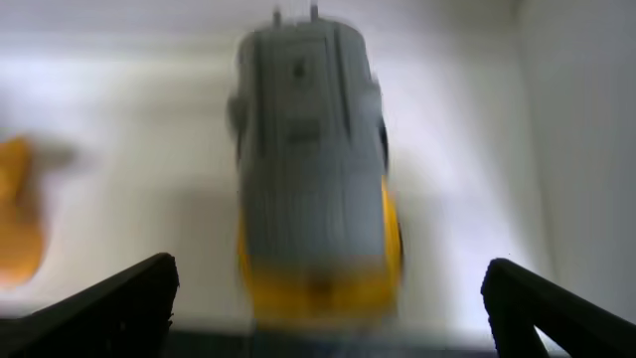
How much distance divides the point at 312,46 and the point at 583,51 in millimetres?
116

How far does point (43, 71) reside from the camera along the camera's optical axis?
0.186 m

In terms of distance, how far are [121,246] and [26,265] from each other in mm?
42

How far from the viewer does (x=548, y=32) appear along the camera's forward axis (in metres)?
0.152

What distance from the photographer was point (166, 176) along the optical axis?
161 millimetres

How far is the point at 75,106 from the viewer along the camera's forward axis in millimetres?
177

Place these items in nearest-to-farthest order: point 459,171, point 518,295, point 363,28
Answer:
point 518,295 < point 459,171 < point 363,28

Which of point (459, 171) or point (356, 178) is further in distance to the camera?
point (459, 171)

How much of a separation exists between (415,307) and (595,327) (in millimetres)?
81

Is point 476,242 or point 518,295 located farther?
point 476,242

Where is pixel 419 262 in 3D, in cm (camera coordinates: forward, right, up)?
(14.1, 4.8, -3.6)

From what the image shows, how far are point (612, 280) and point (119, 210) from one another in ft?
0.679

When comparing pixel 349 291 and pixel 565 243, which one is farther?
pixel 565 243

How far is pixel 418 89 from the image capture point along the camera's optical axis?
166 millimetres

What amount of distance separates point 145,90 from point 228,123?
0.174 feet

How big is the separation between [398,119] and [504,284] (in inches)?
3.75

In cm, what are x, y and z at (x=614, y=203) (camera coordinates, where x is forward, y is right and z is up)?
(11.4, 10.8, -0.8)

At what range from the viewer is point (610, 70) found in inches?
4.63

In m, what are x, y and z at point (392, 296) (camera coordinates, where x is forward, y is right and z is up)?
(0.103, 0.026, -0.037)

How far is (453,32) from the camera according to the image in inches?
6.87

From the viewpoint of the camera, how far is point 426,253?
0.142m

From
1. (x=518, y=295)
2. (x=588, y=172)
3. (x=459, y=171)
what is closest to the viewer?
(x=518, y=295)

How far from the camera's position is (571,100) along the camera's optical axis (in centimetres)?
13.6
